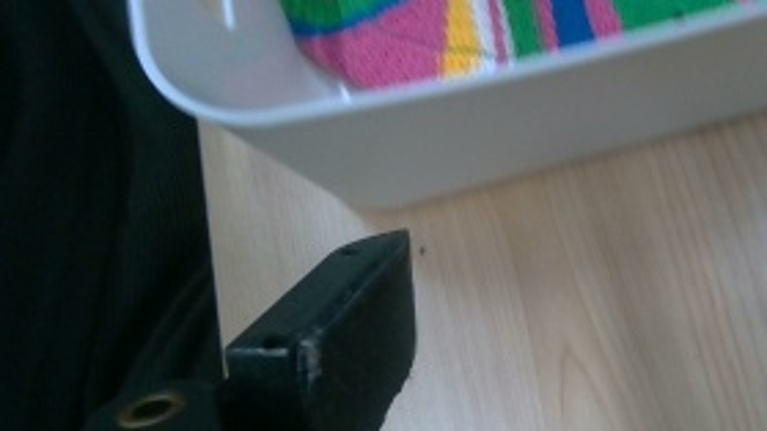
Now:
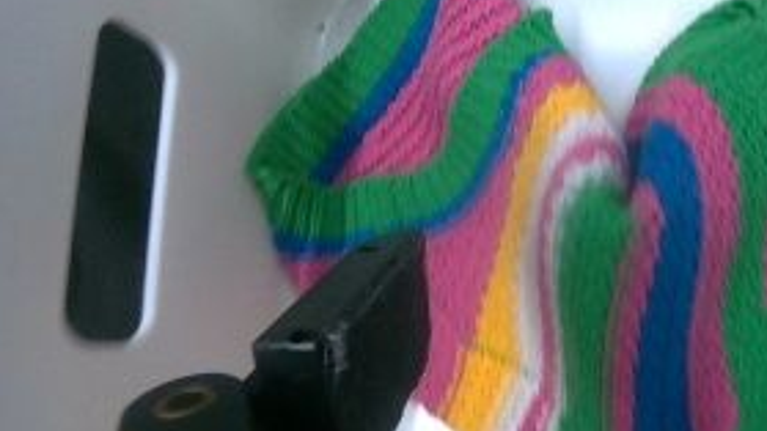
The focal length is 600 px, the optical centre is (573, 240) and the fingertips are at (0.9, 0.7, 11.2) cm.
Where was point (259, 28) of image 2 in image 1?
out of view
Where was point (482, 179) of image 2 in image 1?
out of view
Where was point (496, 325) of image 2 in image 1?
[460, 27]
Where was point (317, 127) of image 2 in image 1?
out of view
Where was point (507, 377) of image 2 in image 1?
[473, 61]
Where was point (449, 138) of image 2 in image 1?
out of view
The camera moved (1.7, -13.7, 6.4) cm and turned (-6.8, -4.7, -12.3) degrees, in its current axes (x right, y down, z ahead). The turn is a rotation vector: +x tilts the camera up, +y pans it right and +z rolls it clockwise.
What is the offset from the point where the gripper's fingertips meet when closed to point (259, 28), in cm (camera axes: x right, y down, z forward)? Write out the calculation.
In image 1: out of view, so can't triangulate
Depth by eye ≈ 17.3 cm
Right of the camera = (x - centre x) × depth / focal length = (259 - 573) × 17.3 / 600 = -9.1 cm
Down from the camera = (y - centre y) × depth / focal length = (28 - 240) × 17.3 / 600 = -6.1 cm
From the fingertips = (right, down, depth) - fingertips = (-9.1, -6.1, 17.3) - (0.9, 0.7, 11.2) = (-10.0, -6.8, 6.1) cm
Would the fingertips close on that exact spot? no
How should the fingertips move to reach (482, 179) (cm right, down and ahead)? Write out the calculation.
In image 1: out of view, so can't triangulate
Depth by eye ≈ 17.2 cm
Right of the camera = (x - centre x) × depth / focal length = (482 - 573) × 17.2 / 600 = -2.6 cm
Down from the camera = (y - centre y) × depth / focal length = (179 - 240) × 17.2 / 600 = -1.7 cm
From the fingertips = (right, down, depth) - fingertips = (-2.6, -1.7, 17.2) - (0.9, 0.7, 11.2) = (-3.5, -2.4, 6.0) cm
Would the fingertips close on that exact spot? no
